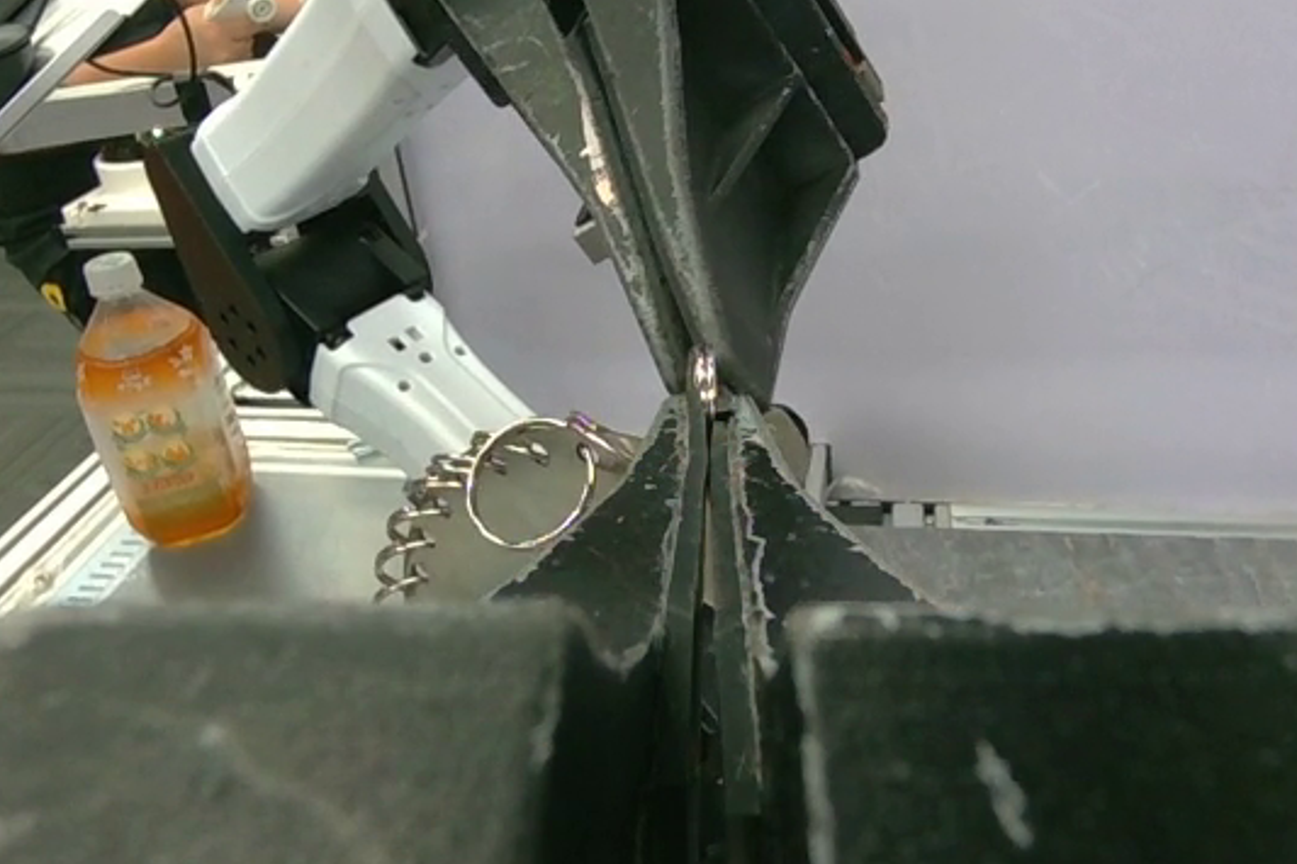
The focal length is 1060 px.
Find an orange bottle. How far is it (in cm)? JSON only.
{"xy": [149, 380], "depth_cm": 67.2}
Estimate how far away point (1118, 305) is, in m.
0.70
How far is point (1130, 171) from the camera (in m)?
0.66
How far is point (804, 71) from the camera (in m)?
0.22
